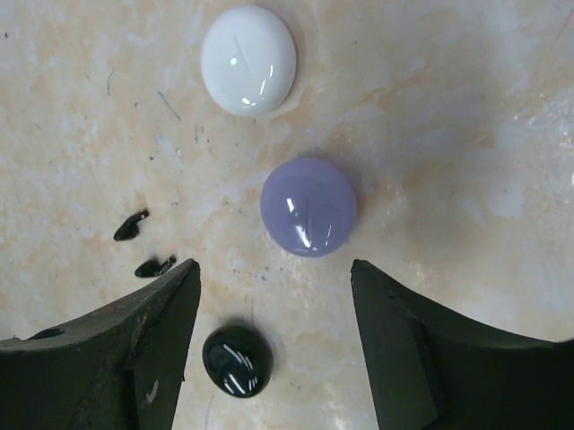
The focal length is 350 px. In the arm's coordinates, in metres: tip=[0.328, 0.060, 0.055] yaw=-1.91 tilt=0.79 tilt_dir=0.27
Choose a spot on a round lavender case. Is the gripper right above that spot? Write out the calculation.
Round lavender case: pixel (308, 206)
Where the gripper would land: (304, 248)
Gap right in the picture ≈ 0.001 m
Gap up in the picture ≈ 0.021 m
Picture right, in the arm's axes = (cos(yaw), sin(yaw)) = (cos(-1.91), sin(-1.91)) = (-0.333, -0.943)
Picture up, in the arm's axes = (-sin(yaw), cos(yaw)) = (0.943, -0.333)
Move = gap right × picture right + gap up × picture up = 0.001 × (-0.333, -0.943) + 0.021 × (0.943, -0.333) = (0.019, -0.008) m
Target = tip + move = (0.328, 0.060) + (0.019, -0.008) = (0.347, 0.052) m
Length of the move = √(0.019² + (-0.008)²) = 0.021 m
Lined up (within 0.02 m)? 0.021 ≥ 0.02, so no
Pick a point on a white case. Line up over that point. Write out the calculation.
White case: pixel (248, 60)
Where the gripper would land: (304, 248)
Gap right in the picture ≈ -0.028 m
Gap up in the picture ≈ 0.086 m
Picture right, in the arm's axes = (cos(yaw), sin(yaw)) = (cos(-1.91), sin(-1.91)) = (-0.333, -0.943)
Picture up, in the arm's axes = (-sin(yaw), cos(yaw)) = (0.943, -0.333)
Move = gap right × picture right + gap up × picture up = -0.028 × (-0.333, -0.943) + 0.086 × (0.943, -0.333) = (0.090, -0.002) m
Target = tip + move = (0.328, 0.060) + (0.090, -0.002) = (0.418, 0.058) m
Length of the move = √(0.090² + (-0.002)²) = 0.090 m
Lined up already (within 0.02 m)? 0.090 ≥ 0.02, so no
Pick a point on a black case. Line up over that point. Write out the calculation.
Black case: pixel (237, 360)
Where the gripper would land: (304, 248)
Gap right in the picture ≈ -0.047 m
Gap up in the picture ≈ -0.083 m
Picture right, in the arm's axes = (cos(yaw), sin(yaw)) = (cos(-1.91), sin(-1.91)) = (-0.333, -0.943)
Picture up, in the arm's axes = (-sin(yaw), cos(yaw)) = (0.943, -0.333)
Move = gap right × picture right + gap up × picture up = -0.047 × (-0.333, -0.943) + (-0.083) × (0.943, -0.333) = (-0.063, 0.072) m
Target = tip + move = (0.328, 0.060) + (-0.063, 0.072) = (0.265, 0.132) m
Length of the move = √((-0.063)² + 0.072²) = 0.096 m
Lined up already (within 0.02 m)? 0.096 ≥ 0.02, so no
